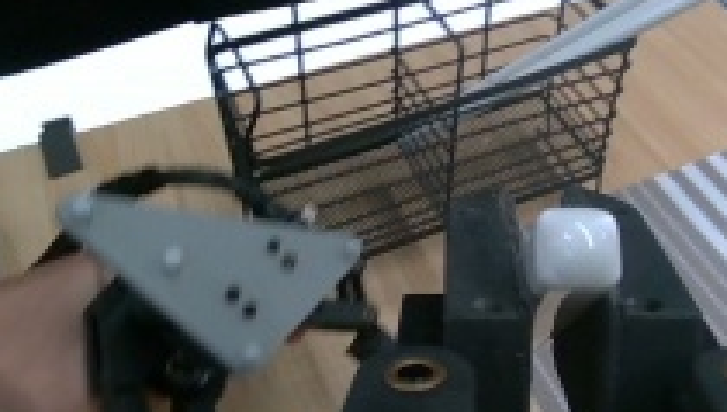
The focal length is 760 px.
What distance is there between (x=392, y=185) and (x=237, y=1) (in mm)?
953

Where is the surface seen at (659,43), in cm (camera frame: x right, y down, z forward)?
(23.6, -13.0, 57.4)

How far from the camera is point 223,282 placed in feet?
0.776

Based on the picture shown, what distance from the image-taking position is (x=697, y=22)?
591mm

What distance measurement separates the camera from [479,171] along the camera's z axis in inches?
19.11

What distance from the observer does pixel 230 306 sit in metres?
0.236

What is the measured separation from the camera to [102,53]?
1397 mm

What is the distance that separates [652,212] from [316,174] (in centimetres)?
21.5

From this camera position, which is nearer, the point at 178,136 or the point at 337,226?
the point at 337,226

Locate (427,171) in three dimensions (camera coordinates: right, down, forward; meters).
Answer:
(0.043, -0.022, 0.487)

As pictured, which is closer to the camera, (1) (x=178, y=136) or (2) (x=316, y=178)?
(2) (x=316, y=178)

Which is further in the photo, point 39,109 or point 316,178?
point 39,109

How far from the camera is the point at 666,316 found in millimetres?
72

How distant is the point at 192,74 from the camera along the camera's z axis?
1490 mm

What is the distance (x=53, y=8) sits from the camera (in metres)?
1.253

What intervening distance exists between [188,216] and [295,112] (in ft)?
1.003

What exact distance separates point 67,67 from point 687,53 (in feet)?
3.696

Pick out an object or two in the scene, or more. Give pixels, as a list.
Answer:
- thin white utensil (572, 251)
